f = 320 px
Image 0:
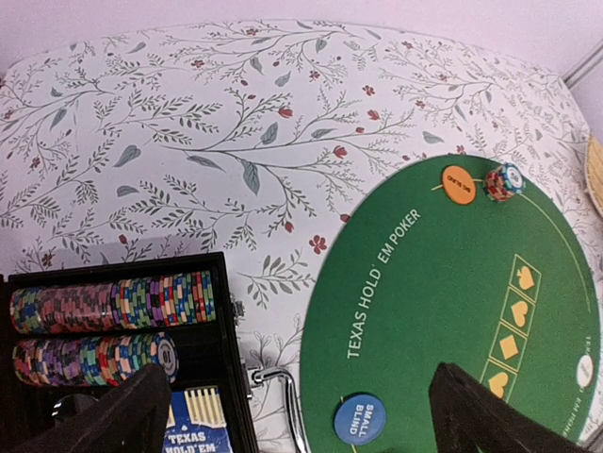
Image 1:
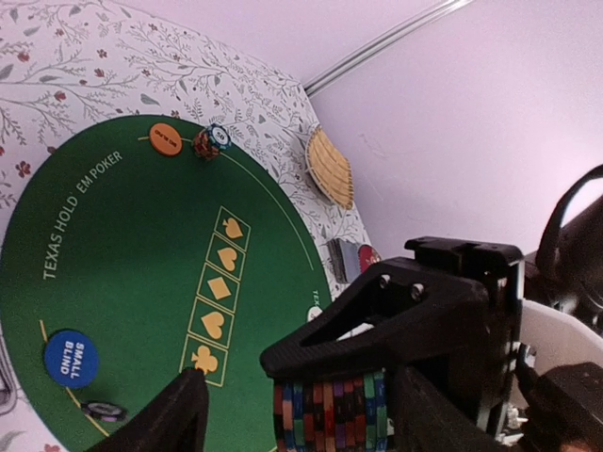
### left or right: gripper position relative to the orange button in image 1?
right

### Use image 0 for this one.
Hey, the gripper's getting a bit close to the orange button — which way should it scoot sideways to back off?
left

